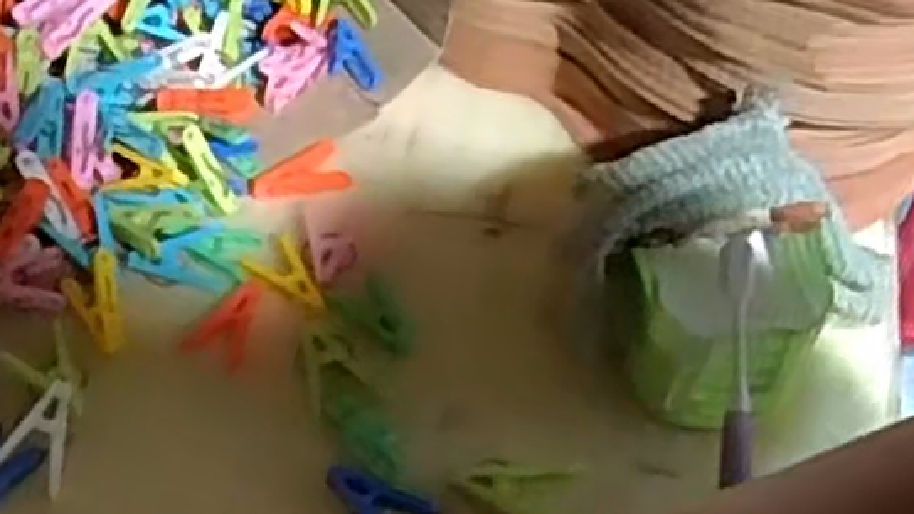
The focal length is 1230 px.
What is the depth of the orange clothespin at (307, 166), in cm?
69.7
